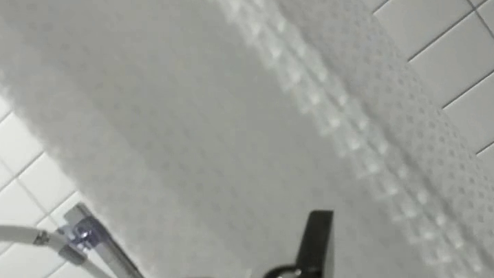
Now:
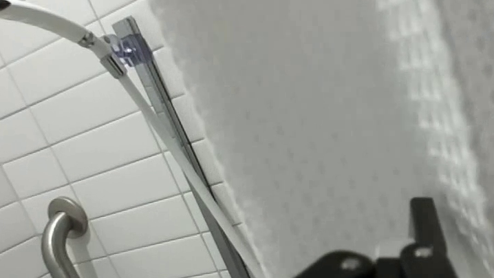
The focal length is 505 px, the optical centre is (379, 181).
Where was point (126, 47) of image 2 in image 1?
[82, 232]
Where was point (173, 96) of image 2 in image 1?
[138, 264]
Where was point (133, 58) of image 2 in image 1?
[90, 241]
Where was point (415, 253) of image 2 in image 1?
on the gripper
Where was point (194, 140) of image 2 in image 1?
out of view
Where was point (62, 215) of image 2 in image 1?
out of view
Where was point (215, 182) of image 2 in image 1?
out of view
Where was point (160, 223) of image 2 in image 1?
out of view
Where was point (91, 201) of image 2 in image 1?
out of view
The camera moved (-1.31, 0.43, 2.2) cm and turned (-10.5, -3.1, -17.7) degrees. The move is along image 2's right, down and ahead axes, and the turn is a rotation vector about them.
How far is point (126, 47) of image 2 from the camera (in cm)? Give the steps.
Match in image 1: (82, 232)
Lens distortion: small
Corrected for the turn = (82, 232) rotated by (10.5, 3.1, 17.7) degrees = (126, 53)
Disparity in y = 53 - 47 = 6 px, too small to triangulate
Depth ≈ 78.8 cm
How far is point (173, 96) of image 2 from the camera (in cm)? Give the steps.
Match in image 1: (138, 264)
Lens distortion: small
Corrected for the turn = (138, 264) rotated by (10.5, 3.1, 17.7) degrees = (171, 100)
Disparity in y = 100 - 96 = 4 px, too small to triangulate
Depth ≈ 80.9 cm
